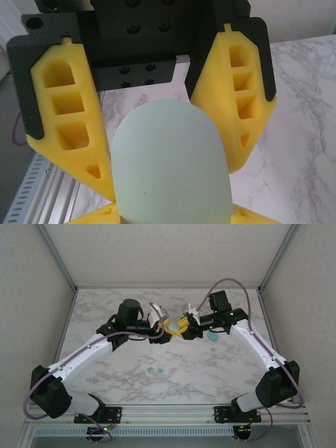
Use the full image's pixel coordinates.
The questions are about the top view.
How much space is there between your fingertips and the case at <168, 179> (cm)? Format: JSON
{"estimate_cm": 2.7}
